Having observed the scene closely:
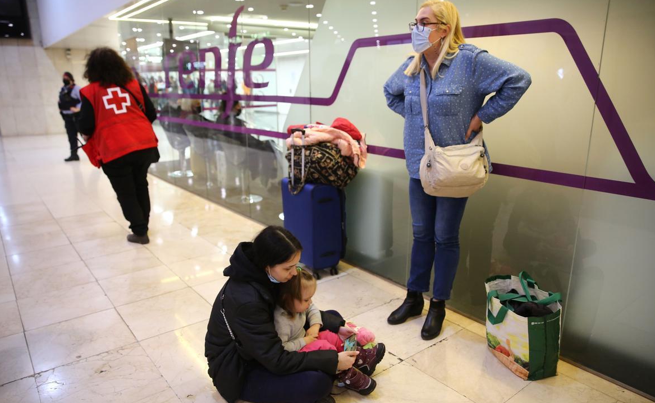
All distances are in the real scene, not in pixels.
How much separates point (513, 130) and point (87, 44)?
42.2ft

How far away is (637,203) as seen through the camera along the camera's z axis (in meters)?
1.94

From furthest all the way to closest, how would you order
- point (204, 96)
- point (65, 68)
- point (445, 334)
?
point (65, 68)
point (204, 96)
point (445, 334)

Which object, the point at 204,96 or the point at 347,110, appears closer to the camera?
the point at 347,110

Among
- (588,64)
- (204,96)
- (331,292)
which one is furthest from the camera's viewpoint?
(204,96)

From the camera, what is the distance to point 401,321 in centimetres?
258

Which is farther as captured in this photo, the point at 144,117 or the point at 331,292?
the point at 144,117

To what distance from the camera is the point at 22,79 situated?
13.0 metres

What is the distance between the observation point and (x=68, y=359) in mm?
2279

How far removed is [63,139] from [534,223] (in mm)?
12878

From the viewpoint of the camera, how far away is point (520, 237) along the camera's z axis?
2401 millimetres

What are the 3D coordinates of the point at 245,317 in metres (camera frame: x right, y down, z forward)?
(-0.31, 0.44, 1.70)

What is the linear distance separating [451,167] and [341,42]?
5.46 feet

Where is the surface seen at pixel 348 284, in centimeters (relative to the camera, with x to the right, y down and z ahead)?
(14, 58, 315)

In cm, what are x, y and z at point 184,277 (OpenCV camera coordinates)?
(-103, 55, 325)

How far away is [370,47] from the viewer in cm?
307

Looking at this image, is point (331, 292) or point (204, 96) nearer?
point (331, 292)

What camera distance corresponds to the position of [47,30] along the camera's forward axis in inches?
470

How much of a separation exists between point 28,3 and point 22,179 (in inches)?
334

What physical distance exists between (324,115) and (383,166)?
0.78 meters

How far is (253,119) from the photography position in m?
4.56

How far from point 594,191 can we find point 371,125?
4.97ft

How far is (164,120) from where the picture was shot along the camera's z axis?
256 inches
